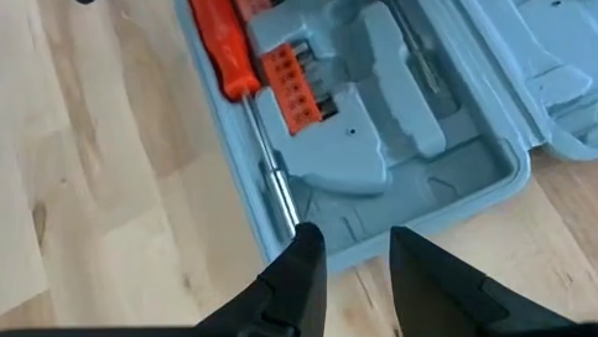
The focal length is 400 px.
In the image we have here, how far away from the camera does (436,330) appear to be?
0.234ft

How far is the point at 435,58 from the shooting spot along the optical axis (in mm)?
187

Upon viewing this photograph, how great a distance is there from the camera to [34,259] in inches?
9.90

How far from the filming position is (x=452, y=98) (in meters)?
0.18

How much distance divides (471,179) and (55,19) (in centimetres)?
29.7

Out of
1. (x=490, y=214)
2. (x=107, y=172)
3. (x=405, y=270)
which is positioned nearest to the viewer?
(x=405, y=270)

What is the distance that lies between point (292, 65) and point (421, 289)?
0.15m

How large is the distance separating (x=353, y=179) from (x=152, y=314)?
13.2 cm

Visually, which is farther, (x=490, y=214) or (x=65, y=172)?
(x=65, y=172)

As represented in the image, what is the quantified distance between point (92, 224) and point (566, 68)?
0.26 meters

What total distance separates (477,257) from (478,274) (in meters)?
0.11

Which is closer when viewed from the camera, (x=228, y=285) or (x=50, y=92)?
(x=228, y=285)

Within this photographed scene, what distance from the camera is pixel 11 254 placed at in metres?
0.26

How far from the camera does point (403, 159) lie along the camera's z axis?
0.18 meters

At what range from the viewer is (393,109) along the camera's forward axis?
185 millimetres

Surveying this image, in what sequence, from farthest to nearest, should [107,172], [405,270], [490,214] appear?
[107,172]
[490,214]
[405,270]

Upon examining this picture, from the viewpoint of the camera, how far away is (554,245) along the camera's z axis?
0.17 metres

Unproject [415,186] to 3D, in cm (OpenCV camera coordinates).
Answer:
(5.3, 0.8, 17.8)

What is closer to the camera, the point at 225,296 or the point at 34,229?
the point at 225,296

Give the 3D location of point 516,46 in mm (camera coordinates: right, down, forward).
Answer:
(101, -56, 180)

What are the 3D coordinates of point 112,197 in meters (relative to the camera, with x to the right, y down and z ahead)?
(-0.110, 0.017, 0.244)

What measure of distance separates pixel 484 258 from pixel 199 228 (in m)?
0.14

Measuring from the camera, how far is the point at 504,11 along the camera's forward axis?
0.19 m
